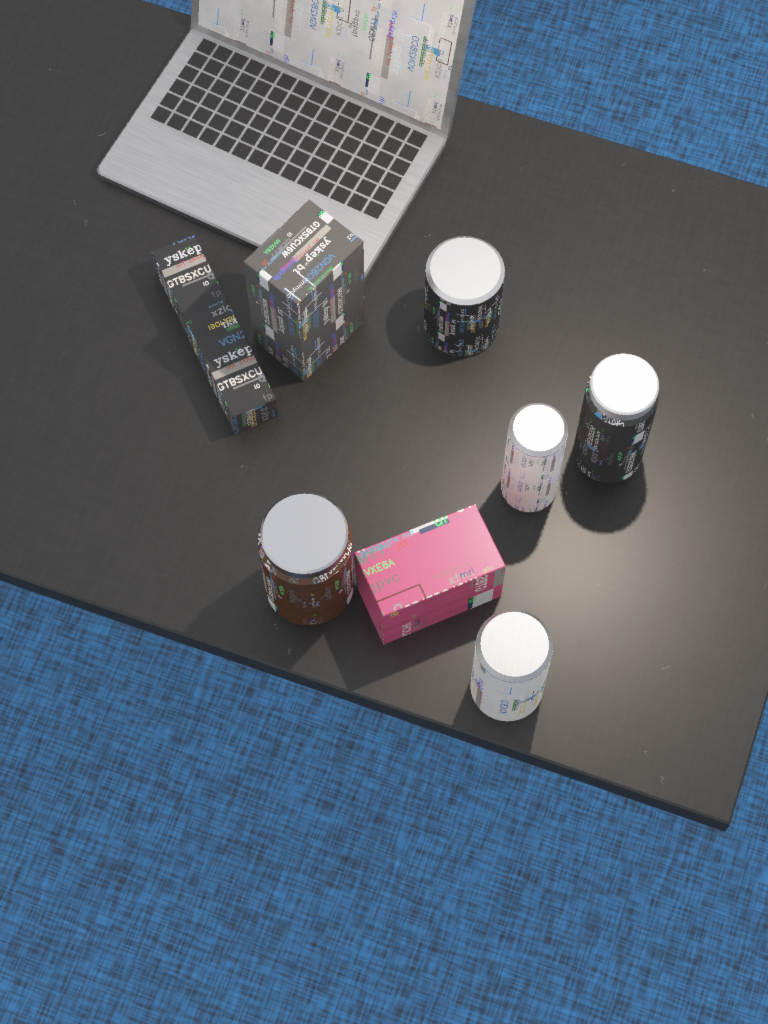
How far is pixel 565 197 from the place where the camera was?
1955 millimetres

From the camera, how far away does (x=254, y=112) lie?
6.501ft

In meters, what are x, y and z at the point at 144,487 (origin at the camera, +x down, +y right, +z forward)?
(-0.023, -0.228, 1.831)

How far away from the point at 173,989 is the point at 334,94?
3.861ft

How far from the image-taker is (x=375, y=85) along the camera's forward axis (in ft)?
6.43

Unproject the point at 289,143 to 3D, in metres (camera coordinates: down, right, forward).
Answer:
(-0.376, -0.096, 1.966)

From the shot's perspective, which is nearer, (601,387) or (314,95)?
(601,387)

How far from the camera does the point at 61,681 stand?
2.64 m

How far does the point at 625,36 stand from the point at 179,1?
71.5cm

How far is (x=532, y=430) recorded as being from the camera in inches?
67.13

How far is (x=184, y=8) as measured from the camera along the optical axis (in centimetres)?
308.3

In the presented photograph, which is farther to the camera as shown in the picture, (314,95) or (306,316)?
(314,95)

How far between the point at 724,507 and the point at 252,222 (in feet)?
1.80

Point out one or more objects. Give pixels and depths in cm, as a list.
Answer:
- can (463,295): 178.6 cm

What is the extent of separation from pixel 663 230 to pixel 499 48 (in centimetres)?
120.4

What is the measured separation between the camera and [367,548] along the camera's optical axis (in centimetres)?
172.2

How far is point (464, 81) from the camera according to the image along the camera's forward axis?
3028mm

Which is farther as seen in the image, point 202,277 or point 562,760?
point 202,277
